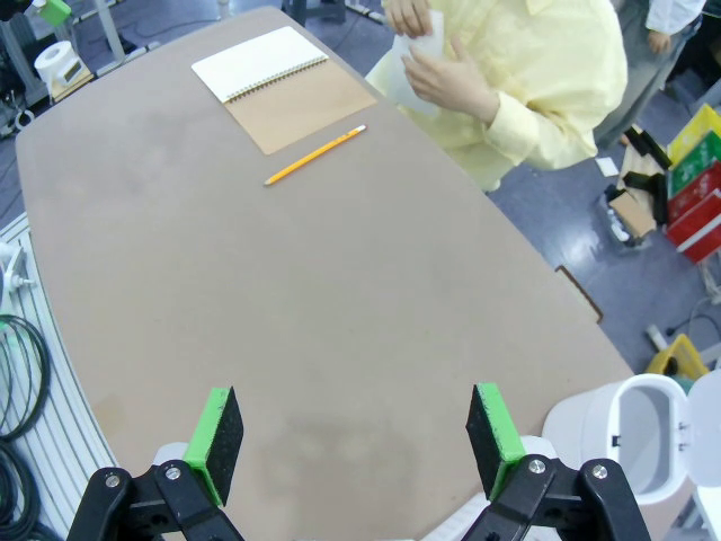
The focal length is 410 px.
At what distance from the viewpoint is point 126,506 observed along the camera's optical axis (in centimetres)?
7.8

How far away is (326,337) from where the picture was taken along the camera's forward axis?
46.4 cm

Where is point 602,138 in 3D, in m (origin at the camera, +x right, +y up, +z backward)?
(1.283, 0.762, -1.817)

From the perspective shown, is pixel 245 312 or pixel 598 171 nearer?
pixel 245 312

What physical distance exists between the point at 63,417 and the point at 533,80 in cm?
93.8

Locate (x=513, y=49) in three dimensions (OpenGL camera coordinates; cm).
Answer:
(24.3, 37.1, -54.8)

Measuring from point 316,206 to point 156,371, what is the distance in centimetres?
28.9

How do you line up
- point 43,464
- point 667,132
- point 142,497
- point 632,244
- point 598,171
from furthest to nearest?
point 667,132 > point 598,171 > point 632,244 > point 43,464 > point 142,497

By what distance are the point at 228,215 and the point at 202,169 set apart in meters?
0.09

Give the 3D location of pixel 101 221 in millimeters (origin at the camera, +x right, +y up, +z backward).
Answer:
(-364, 84, -492)

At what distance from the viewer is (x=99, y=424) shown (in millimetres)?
392

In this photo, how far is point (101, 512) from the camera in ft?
0.23

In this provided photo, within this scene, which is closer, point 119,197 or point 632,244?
point 119,197

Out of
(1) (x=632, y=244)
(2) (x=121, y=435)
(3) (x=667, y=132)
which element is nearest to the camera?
(2) (x=121, y=435)

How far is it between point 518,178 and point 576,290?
692 millimetres

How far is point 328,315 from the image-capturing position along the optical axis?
0.47 meters

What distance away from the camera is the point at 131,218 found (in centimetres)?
49.9

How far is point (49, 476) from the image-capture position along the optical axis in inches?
18.27

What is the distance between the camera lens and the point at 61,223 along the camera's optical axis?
484 millimetres

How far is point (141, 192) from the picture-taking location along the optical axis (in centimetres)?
51.5

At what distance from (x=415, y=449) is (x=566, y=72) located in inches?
23.54

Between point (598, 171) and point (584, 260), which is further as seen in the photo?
point (598, 171)

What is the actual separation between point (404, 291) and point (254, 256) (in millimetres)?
191
